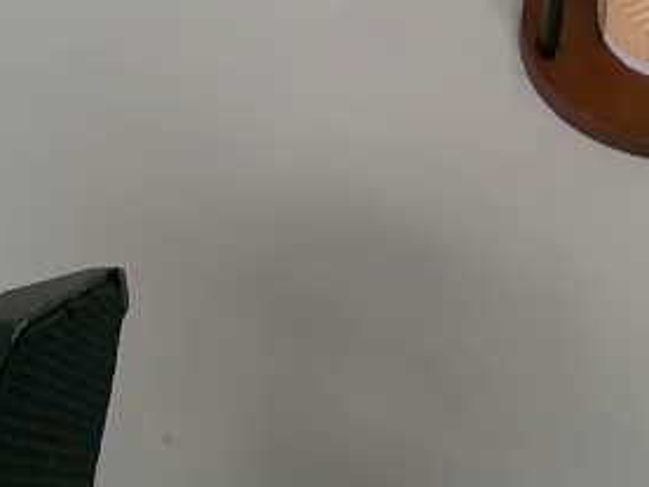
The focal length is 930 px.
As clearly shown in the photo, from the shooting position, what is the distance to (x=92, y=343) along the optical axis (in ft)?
0.312

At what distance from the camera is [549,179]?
0.325 metres

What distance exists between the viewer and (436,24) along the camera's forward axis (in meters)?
0.359

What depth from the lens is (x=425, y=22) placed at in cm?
36.0

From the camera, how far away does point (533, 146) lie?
33.2 centimetres

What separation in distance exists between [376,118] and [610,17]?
0.296 feet

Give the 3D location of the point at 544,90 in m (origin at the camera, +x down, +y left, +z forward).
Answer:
(-0.056, -0.080, 0.336)

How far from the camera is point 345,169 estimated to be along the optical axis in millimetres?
335

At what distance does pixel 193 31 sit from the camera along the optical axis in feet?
1.222

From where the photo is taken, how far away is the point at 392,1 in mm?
367

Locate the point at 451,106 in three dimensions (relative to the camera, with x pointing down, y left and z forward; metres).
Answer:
(-0.051, -0.047, 0.343)

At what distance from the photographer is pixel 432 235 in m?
0.319

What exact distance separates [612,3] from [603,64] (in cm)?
2.6

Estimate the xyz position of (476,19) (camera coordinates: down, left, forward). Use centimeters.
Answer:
(-8.7, -5.9, 35.8)
